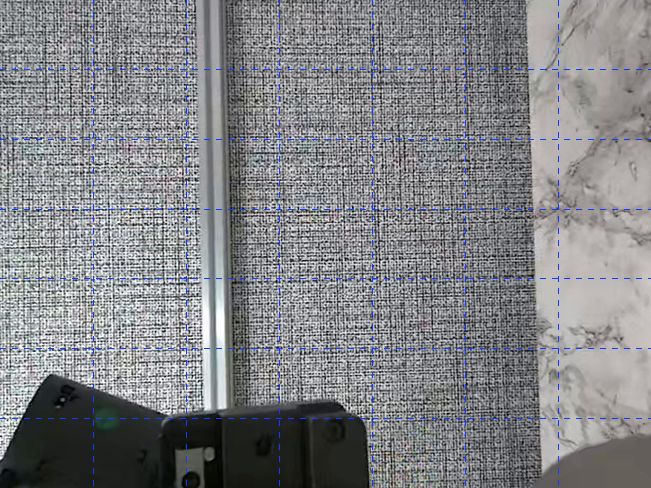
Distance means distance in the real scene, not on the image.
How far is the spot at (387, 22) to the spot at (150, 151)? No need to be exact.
approx 35 centimetres
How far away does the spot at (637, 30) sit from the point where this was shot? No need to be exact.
Around 46 centimetres.
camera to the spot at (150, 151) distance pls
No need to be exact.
The camera is 74 centimetres from the spot at (150, 151).
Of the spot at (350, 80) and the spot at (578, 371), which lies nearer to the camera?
The nearer one is the spot at (578, 371).
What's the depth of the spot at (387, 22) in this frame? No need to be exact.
Depth: 76 centimetres.
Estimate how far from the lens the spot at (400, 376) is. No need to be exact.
That's 72 centimetres.
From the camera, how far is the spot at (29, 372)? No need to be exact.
The camera is 71 centimetres from the spot at (29, 372).
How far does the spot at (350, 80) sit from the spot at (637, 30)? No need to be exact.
Straight line: 37 centimetres.
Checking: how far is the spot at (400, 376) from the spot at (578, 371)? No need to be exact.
It comes to 23 centimetres.
